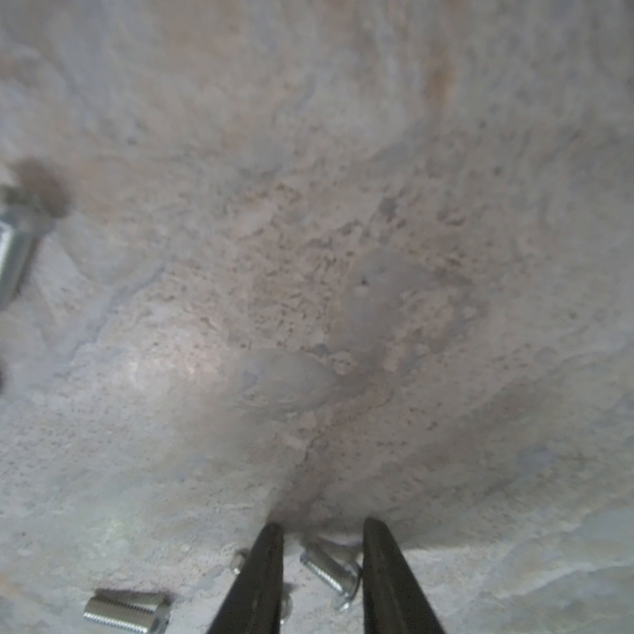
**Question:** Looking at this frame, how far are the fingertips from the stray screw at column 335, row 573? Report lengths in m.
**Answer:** The Euclidean distance from the gripper fingertips to the stray screw at column 335, row 573 is 0.012 meters.

